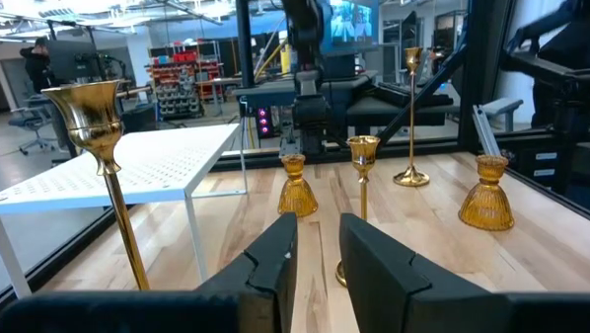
> The surface at [207, 301] and the surface at [224, 27]: which is further from the camera?
surface at [224, 27]
> The surface at [37, 167] and the surface at [70, 63]: which is further from the camera?
surface at [70, 63]
> The surface at [25, 323] and the surface at [215, 13]: which is further from the camera?
surface at [215, 13]
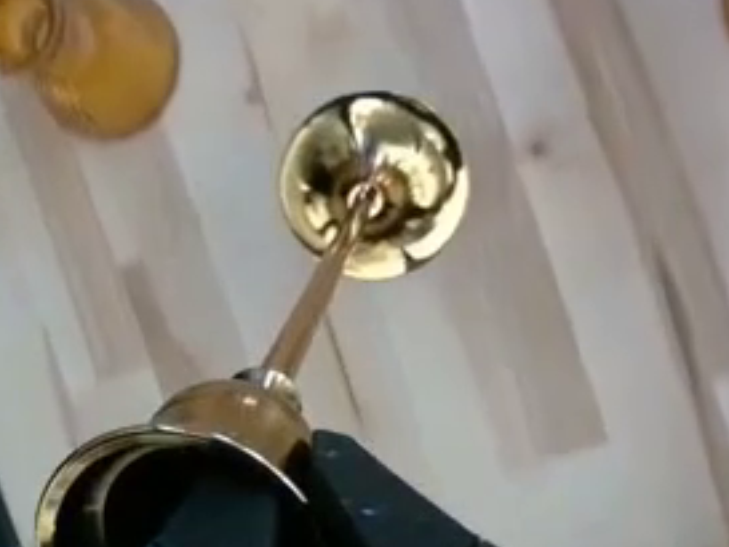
> The surface at [105, 524] and the surface at [132, 289]: which is further from the camera?
surface at [132, 289]
> The surface at [682, 500] and the surface at [81, 534]: which is further from the camera?
surface at [682, 500]
